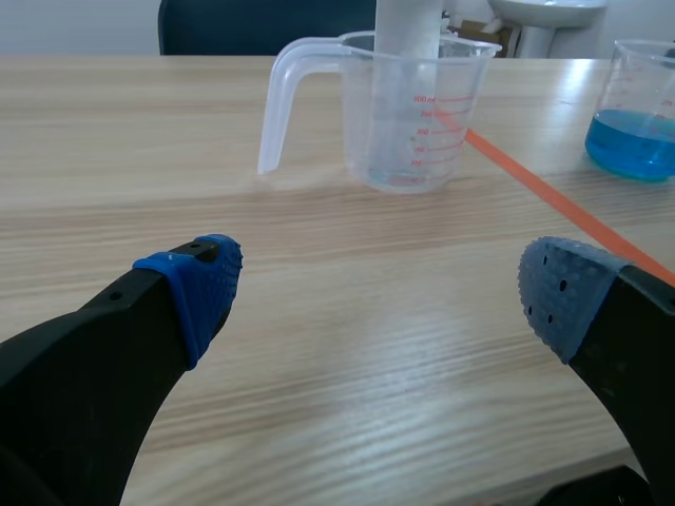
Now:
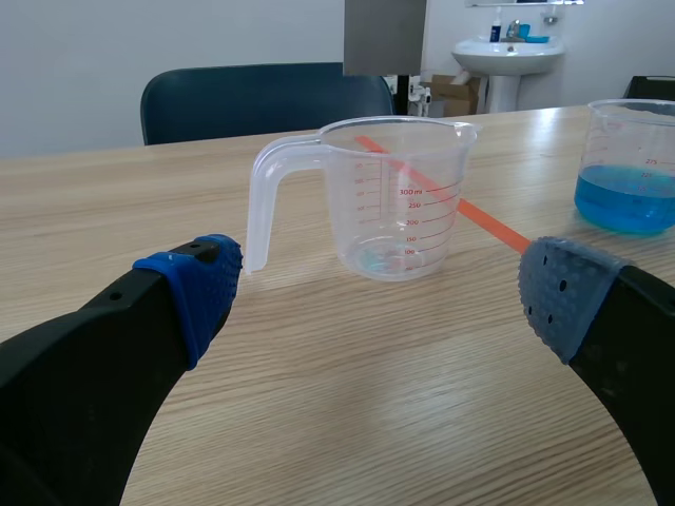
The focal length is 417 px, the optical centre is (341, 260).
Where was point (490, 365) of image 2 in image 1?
[479, 270]
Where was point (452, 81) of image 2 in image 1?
[483, 29]
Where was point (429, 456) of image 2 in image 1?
[413, 332]
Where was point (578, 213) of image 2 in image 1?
[587, 155]
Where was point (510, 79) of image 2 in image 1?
[545, 31]
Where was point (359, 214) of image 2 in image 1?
[371, 121]
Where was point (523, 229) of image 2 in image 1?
[530, 164]
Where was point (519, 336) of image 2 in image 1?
[509, 251]
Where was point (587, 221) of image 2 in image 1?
[594, 163]
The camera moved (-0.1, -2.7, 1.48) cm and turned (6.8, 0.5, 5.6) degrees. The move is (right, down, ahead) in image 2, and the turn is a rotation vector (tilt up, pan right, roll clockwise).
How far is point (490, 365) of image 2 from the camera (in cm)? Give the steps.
In image 1: (479, 270)
Lens distortion: small
Without the rotation = (479, 270) rotated by (-6.8, -0.5, -5.6) degrees = (479, 306)
Shift in y = 306 - 365 = -59 px
Pixels from centre = 306 - 260 = 46 px
Depth = (focal length * move down - pixels from centre * move ahead) / shift = (417 * (-2.7) - 46 * 1.48) / (-59) = (-1125.9 - 68.08) / (-59) = -1193.98 / (-59) = 20.2 cm
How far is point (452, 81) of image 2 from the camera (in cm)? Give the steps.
In image 1: (483, 29)
Lens distortion: small
Without the rotation = (483, 29) rotated by (-6.8, -0.5, -5.6) degrees = (452, 79)
Shift in y = 79 - 81 = -2 px, too small to triangulate
Estimated depth ≈ 229.8 cm
